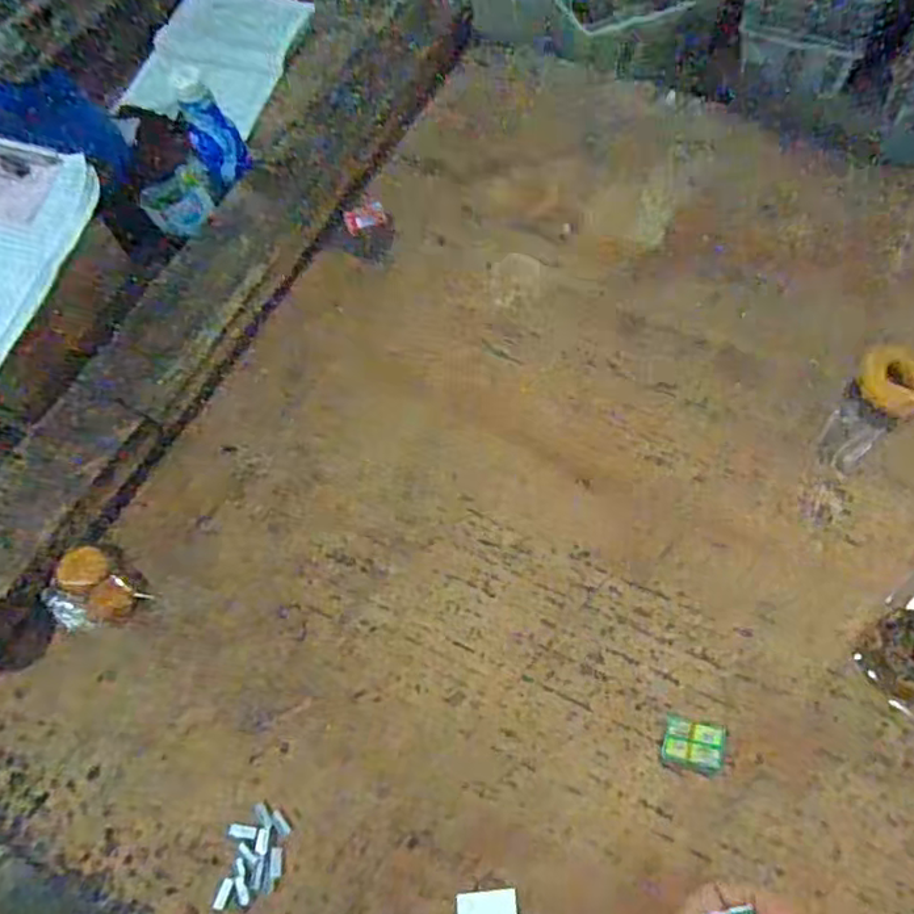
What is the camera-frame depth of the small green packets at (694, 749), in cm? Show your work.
Edge pixels: (660, 739), (727, 754)
Real size across the view ≈ 6.5 cm
Size in pixels = sqrt((727 - 660)^2 + (754 - 739)^2) = 69 px
Focal length ≈ 760 px
Distance = focal length * real size / size in pixels = 760 * 6.5 / 69 = 71.6 cm
